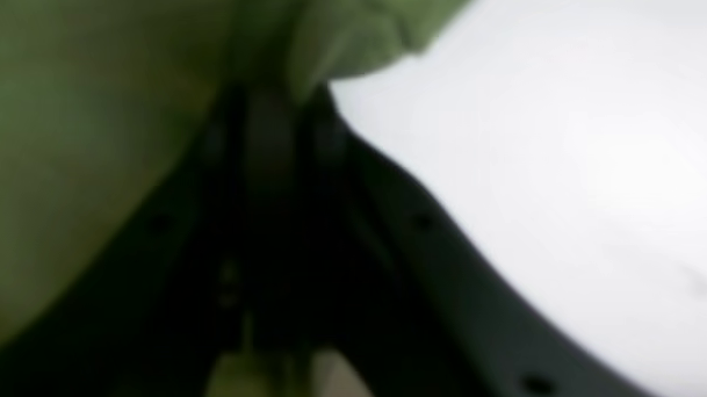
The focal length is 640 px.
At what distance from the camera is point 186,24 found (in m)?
0.131

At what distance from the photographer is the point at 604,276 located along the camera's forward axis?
0.139m

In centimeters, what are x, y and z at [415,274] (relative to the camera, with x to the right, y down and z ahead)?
(0.7, 0.9, 7.4)

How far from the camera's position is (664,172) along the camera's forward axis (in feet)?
0.440

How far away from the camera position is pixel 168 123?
0.137 meters

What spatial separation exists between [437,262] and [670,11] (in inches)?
3.42

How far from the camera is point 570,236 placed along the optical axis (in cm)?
13.8

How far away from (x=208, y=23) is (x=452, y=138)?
0.189 feet

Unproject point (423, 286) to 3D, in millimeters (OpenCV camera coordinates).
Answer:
(7, 10, 73)

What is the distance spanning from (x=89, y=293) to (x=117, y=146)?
0.250 ft

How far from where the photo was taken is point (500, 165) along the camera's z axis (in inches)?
5.48

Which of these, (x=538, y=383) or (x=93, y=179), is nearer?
(x=538, y=383)

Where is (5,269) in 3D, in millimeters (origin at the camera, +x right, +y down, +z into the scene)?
(-84, 17, 147)

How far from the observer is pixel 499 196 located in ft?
0.460

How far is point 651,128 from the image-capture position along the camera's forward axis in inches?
5.25

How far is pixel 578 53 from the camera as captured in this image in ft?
0.437

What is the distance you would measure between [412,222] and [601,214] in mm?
68
